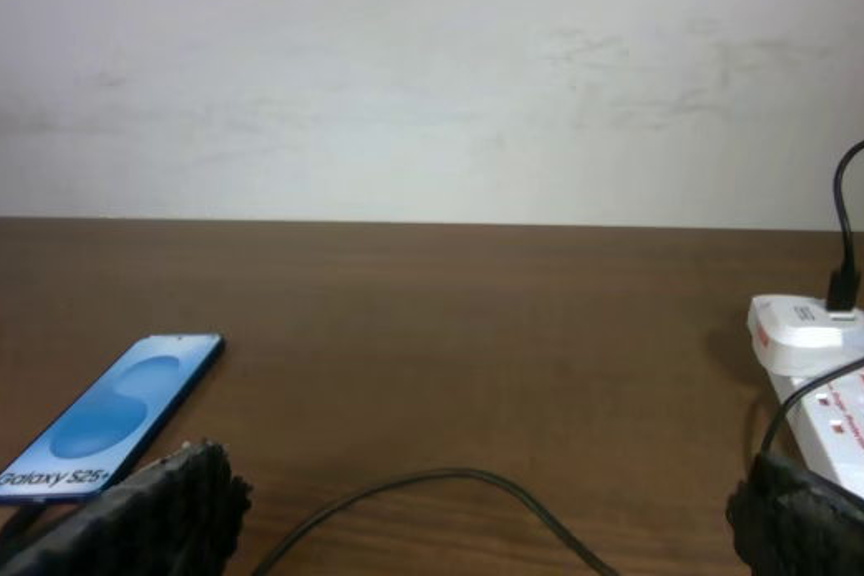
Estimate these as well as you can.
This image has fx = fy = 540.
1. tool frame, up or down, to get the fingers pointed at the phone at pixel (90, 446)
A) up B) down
B
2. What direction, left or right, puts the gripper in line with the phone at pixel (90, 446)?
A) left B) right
A
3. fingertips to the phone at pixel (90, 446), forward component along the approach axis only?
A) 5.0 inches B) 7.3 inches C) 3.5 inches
B
